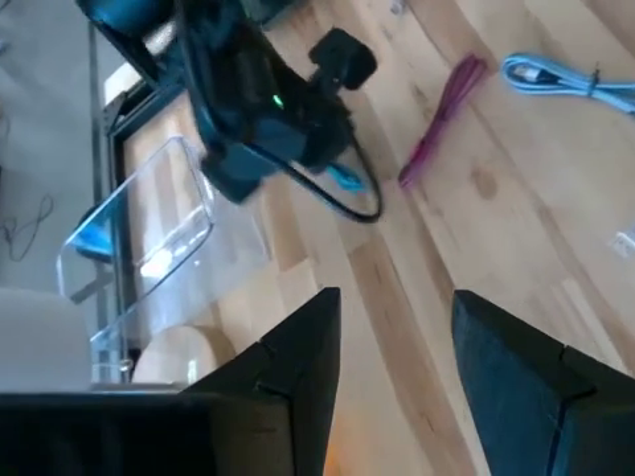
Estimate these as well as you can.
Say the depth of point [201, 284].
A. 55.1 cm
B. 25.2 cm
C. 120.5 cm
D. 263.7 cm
A

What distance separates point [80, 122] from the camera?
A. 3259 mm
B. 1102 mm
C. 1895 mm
A

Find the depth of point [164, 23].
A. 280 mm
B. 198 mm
A

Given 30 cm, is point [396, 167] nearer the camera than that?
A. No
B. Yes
A

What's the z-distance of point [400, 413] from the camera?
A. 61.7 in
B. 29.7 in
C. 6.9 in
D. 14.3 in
D

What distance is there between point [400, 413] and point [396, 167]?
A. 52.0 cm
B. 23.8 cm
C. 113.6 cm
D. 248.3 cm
B

